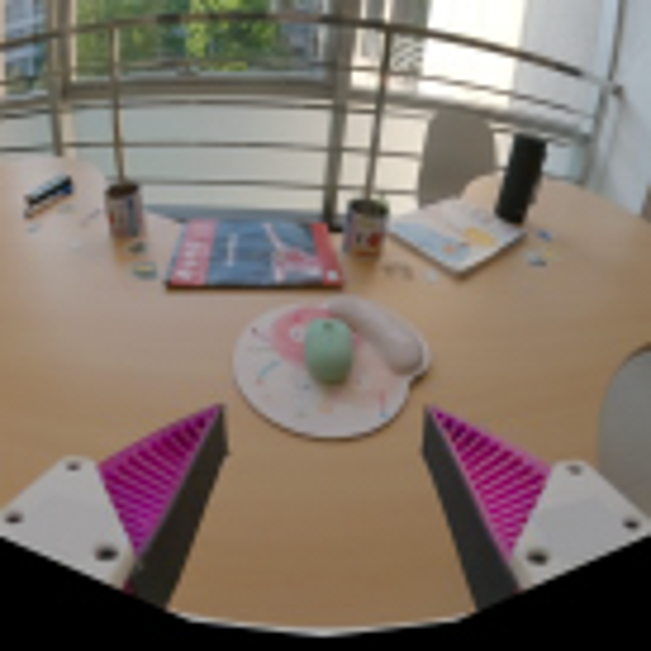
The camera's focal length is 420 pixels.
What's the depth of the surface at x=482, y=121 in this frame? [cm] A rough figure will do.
153 centimeters
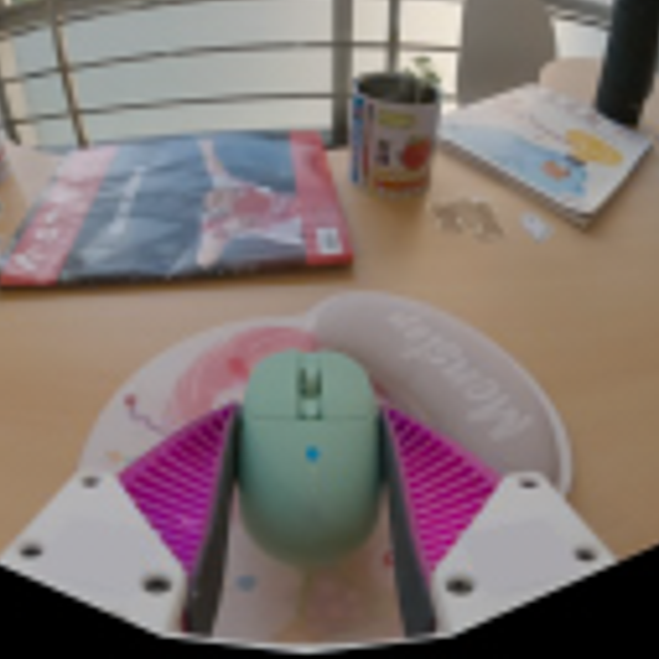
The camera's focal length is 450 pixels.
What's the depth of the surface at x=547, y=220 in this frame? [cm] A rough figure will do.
35 centimeters
